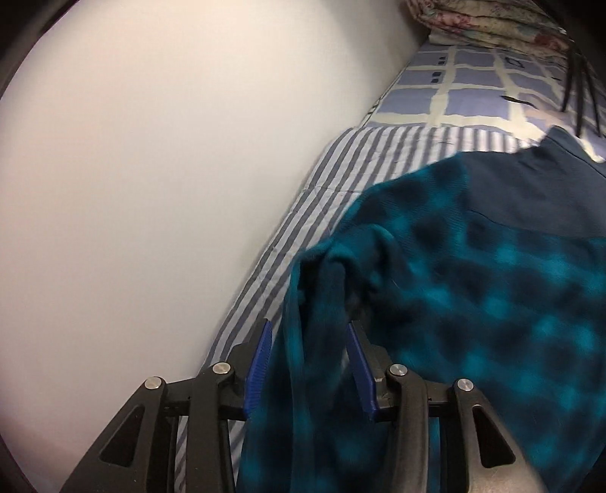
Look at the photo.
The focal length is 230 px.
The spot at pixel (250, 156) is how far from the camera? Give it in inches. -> 12.9 inches.
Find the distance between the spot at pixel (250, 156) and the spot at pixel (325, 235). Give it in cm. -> 17.7 centimetres.
